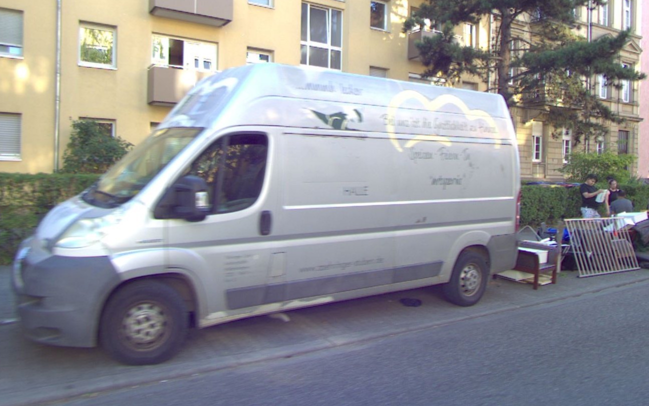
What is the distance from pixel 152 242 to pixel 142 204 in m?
0.32

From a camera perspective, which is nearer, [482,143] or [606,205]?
[482,143]

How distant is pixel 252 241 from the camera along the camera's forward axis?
4518 millimetres

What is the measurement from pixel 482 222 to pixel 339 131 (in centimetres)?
253

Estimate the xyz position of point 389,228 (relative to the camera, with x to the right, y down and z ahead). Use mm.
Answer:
(703, 263, 5452)

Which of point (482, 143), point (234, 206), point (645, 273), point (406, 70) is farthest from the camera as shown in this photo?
point (406, 70)

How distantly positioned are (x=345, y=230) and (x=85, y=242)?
2.52m

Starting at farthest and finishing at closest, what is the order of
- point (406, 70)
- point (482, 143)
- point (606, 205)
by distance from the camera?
point (406, 70) → point (606, 205) → point (482, 143)

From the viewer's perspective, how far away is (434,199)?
5871mm

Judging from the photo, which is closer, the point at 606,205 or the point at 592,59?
the point at 606,205

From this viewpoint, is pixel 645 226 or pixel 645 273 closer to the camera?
pixel 645 273

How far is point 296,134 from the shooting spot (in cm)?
474

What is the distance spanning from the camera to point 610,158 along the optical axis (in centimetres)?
2000

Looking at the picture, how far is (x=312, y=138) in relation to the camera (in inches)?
191

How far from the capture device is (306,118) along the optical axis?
15.8 ft

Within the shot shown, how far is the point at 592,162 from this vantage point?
2140 centimetres

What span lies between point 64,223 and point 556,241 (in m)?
8.01

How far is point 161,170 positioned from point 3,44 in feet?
41.2

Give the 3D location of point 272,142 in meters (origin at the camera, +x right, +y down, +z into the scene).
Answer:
(-0.49, -0.54, 4.55)

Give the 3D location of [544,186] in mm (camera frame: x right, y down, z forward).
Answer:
(6374, -471, 14631)

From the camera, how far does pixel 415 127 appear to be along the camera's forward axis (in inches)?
225

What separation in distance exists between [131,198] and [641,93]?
117 ft

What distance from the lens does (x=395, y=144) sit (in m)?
5.55
